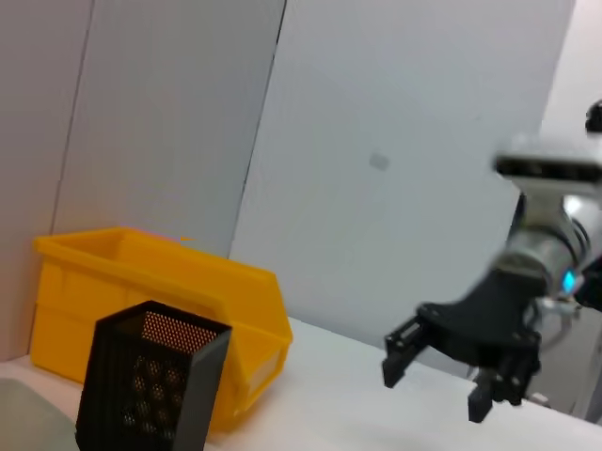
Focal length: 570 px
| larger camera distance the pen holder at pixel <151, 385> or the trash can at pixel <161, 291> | The trash can. |
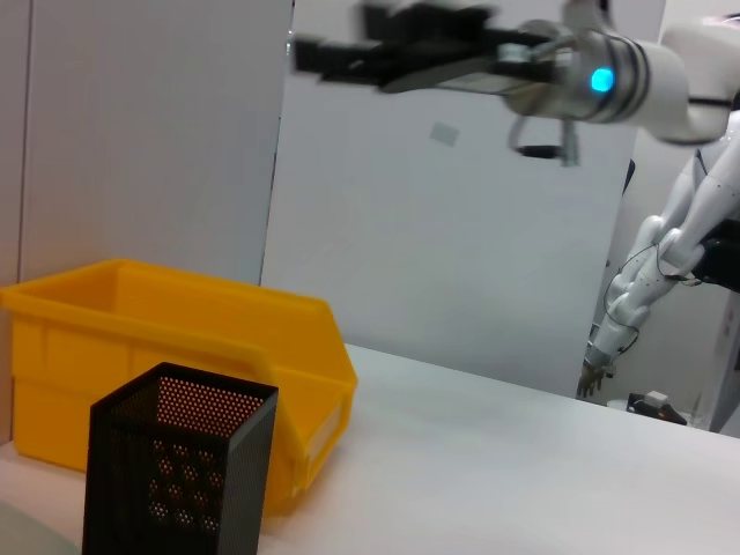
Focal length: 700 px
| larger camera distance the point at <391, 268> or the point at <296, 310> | The point at <391, 268>. |
